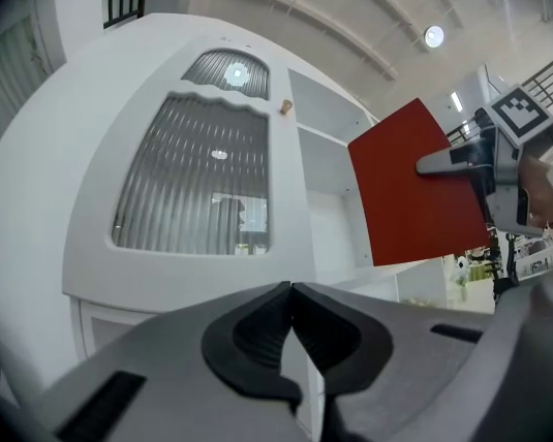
Q1. Is point x=187, y=98 nearer the camera than point x=155, y=256 is?
A1. No.

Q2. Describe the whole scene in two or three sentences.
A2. A wide-angle view looks up at a white cabinet with a ribbed glass door and open shelves beside it. On the right, a second gripper with a black-and-white square marker holds a flat red object near the shelves. Dark gripper jaws fill the bottom of the view, and lights hang from the high ceiling.

Q3. Is point x=277, y=88 nearer the camera than the red book at x=418, y=199, or is it the reverse?
A3. The red book at x=418, y=199.

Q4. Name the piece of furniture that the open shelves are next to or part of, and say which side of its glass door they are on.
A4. The white cabinet, right of its glass door.

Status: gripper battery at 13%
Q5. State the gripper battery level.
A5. 13%

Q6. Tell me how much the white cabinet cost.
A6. I can't tell the cabinet's price from the photo.

